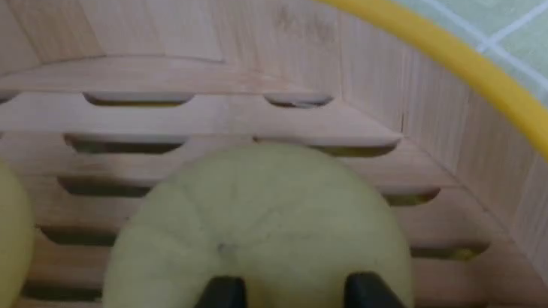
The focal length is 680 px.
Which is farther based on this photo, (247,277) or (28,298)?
(28,298)

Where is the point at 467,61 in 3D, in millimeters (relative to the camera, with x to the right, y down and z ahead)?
(38, -18, 135)

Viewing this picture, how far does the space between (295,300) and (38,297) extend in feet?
0.232

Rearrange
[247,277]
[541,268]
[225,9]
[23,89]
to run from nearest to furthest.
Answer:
[247,277] → [541,268] → [225,9] → [23,89]

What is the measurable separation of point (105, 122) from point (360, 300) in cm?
9.8

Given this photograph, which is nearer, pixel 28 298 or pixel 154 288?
pixel 154 288

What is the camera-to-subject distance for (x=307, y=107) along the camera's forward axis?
0.176m

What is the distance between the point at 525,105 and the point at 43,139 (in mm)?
117

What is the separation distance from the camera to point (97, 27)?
0.598 ft

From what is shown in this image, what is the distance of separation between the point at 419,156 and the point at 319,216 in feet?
0.179

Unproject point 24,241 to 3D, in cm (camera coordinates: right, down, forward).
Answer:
(-5.0, 1.8, 13.6)

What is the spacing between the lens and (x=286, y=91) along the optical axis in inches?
7.00

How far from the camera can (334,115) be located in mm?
171

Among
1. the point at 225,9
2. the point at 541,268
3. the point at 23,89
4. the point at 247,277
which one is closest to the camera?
the point at 247,277

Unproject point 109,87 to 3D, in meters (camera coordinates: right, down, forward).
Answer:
(-0.045, -0.018, 0.185)

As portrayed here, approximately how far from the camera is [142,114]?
0.178 metres

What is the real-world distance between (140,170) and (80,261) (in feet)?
0.088

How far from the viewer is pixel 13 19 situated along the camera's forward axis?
0.178 metres

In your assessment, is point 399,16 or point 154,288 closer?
point 154,288

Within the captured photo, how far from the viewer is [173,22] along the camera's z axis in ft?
0.580

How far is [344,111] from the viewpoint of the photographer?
0.171 metres

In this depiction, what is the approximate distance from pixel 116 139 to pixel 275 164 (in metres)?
0.066

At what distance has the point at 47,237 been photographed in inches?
6.33
